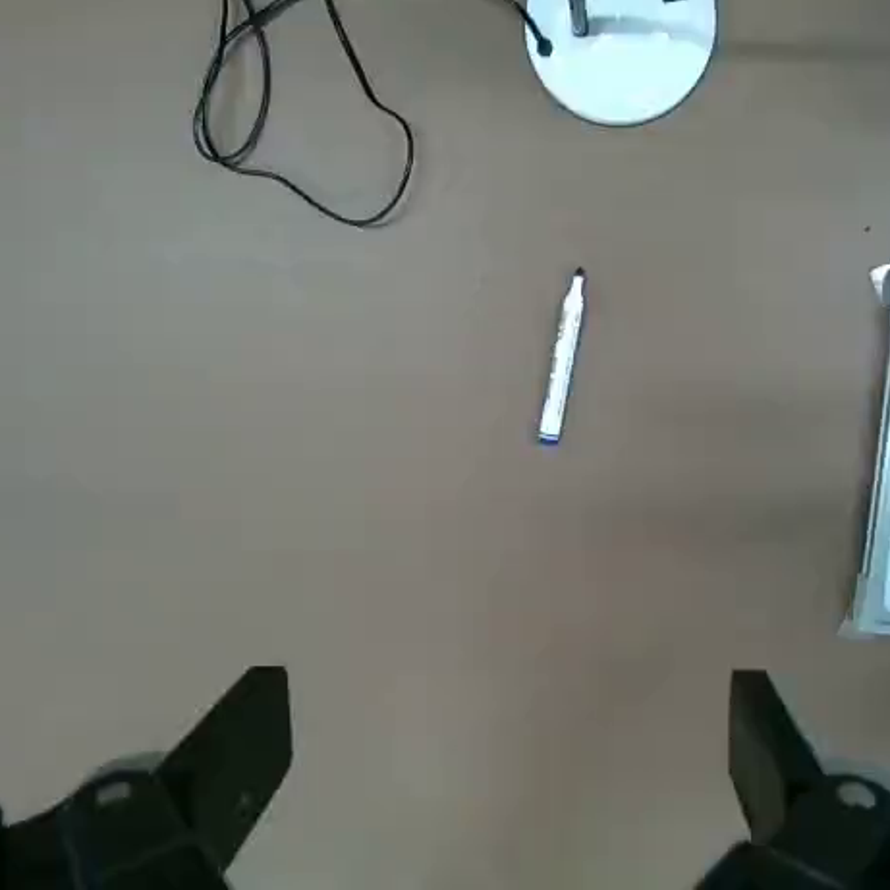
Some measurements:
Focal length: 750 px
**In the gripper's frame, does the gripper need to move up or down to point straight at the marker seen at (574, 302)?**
It's up.

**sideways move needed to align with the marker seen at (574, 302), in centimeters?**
1.7 centimeters to the right, more or less.

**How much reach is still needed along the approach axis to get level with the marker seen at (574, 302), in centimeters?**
I'd say 43.2 centimeters.

